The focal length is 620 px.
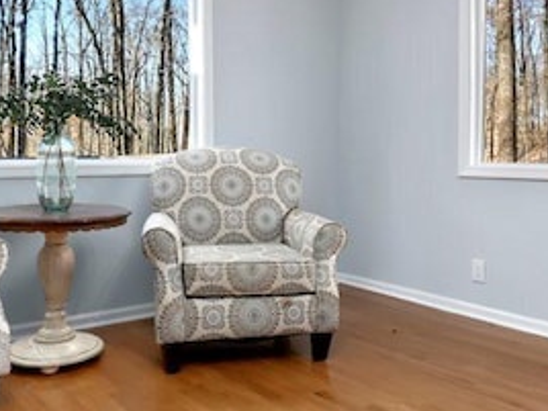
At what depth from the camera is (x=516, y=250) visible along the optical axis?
3298 mm

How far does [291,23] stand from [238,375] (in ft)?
7.62

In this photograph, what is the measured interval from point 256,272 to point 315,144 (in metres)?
1.73

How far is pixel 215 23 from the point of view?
361 cm

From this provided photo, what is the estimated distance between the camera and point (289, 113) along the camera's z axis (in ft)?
13.2

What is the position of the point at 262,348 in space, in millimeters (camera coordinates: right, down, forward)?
(-53, 665, 2987)

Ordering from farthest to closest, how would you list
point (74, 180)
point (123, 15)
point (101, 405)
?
point (123, 15) > point (74, 180) > point (101, 405)

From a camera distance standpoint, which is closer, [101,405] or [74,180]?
[101,405]

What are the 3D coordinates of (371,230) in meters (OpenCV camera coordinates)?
(0.64, 0.15, 4.10)

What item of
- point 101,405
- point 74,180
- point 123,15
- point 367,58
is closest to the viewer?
point 101,405

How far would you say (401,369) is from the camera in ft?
8.86

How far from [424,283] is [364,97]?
1.26 m

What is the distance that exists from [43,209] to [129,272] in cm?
85

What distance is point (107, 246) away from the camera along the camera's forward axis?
10.9 ft

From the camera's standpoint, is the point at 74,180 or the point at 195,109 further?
the point at 195,109

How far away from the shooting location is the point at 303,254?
284 centimetres

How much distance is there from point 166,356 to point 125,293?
890mm

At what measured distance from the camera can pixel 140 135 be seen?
351cm

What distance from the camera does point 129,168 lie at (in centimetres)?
337

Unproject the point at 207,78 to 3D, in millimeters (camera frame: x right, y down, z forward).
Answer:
(-390, -749, 3605)

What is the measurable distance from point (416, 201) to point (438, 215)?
0.18m

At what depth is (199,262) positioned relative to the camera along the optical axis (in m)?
2.63
